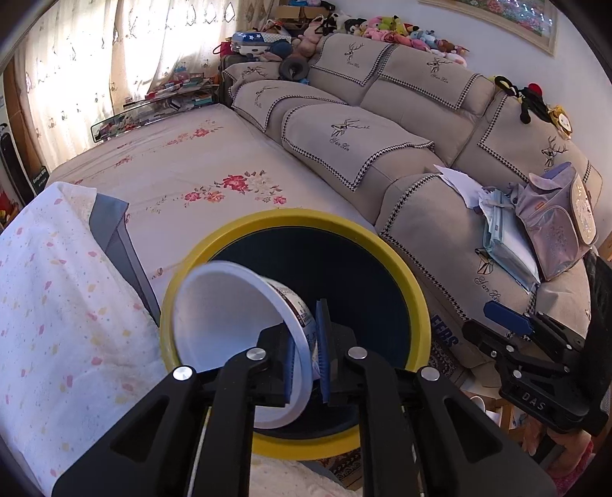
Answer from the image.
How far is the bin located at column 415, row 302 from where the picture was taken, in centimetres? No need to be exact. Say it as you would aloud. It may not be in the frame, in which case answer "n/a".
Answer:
Twenty centimetres.
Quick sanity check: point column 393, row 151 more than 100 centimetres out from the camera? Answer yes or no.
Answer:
No.
